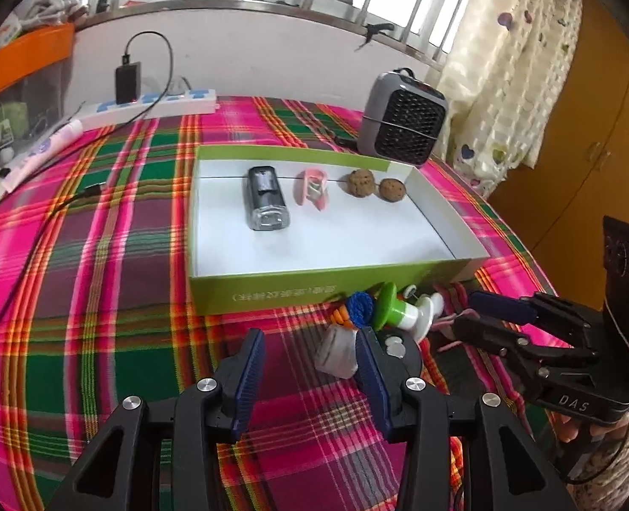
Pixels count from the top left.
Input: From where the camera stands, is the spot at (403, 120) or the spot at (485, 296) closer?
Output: The spot at (485, 296)
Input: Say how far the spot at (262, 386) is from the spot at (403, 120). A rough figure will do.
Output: 0.33 meters
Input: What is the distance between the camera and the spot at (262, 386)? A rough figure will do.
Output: 0.12 meters
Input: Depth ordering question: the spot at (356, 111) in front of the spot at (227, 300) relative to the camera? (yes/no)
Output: No
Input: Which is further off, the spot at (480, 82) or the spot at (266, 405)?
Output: The spot at (480, 82)
